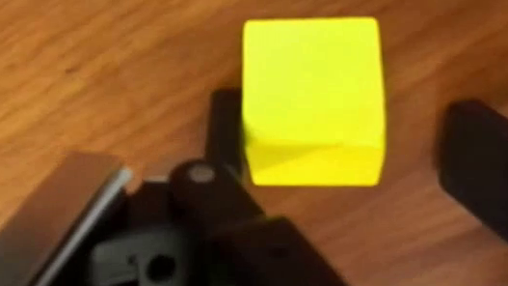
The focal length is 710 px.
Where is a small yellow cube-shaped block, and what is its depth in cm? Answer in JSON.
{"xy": [312, 93], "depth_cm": 14.7}
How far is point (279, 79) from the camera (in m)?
0.149
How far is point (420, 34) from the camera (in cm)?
15.5
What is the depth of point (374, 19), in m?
0.154
